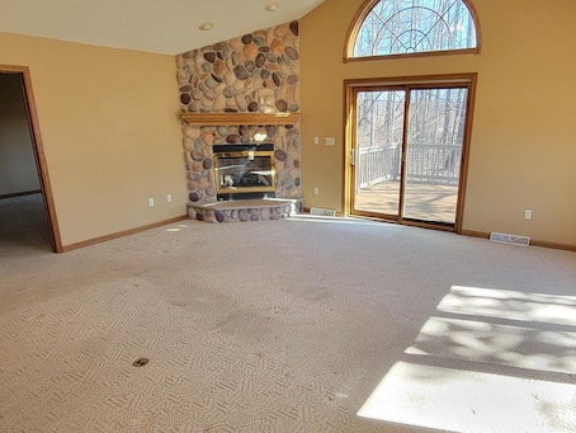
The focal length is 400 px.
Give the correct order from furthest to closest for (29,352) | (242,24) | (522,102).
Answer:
(242,24) > (522,102) > (29,352)

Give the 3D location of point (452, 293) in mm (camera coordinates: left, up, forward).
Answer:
(-1439, -677, 3331)

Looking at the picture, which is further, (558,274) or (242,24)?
(242,24)

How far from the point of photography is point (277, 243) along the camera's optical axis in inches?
193

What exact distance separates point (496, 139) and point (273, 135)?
317 cm

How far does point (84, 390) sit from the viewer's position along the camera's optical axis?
2341mm

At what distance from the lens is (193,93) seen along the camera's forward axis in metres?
5.86

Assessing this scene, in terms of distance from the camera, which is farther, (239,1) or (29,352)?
(239,1)

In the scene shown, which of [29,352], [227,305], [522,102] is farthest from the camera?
[522,102]

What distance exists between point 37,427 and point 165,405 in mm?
611

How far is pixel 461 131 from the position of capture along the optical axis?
488 centimetres

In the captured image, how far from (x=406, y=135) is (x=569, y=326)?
327 centimetres

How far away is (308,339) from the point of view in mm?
2752

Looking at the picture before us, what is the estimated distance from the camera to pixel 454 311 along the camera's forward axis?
9.93 ft

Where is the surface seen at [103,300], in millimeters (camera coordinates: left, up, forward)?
(1549, -716, 3479)

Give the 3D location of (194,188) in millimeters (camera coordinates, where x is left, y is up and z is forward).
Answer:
(1395, 416, 6188)

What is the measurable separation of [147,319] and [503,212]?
4.09m

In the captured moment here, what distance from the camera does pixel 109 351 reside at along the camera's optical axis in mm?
2727

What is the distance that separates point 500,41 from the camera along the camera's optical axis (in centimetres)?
432

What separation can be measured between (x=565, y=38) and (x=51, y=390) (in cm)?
533

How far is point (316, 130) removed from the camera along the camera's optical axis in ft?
19.6

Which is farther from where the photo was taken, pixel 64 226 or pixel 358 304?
pixel 64 226

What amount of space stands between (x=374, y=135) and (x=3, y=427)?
504cm
